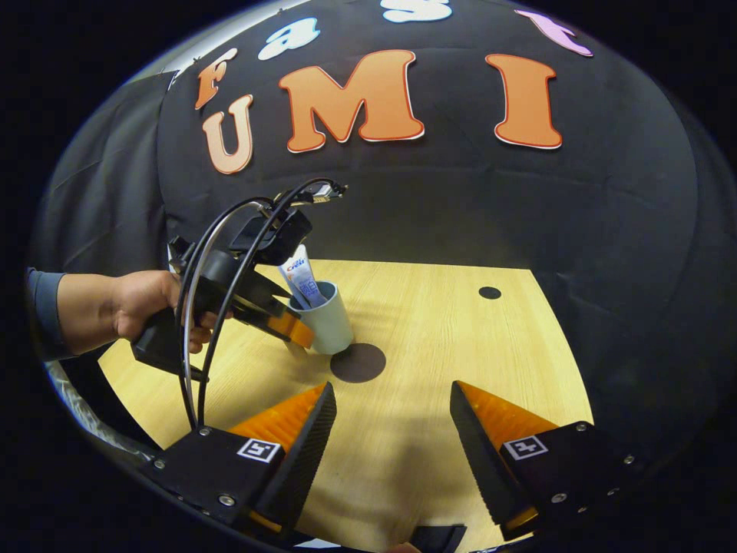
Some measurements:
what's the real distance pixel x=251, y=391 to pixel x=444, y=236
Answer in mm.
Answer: 593 mm
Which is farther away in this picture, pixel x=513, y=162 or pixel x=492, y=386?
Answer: pixel x=513, y=162
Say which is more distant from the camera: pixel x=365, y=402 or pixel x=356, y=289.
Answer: pixel x=356, y=289
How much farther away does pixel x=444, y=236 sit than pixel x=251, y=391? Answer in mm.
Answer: 255 mm
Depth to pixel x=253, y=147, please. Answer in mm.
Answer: 612 mm
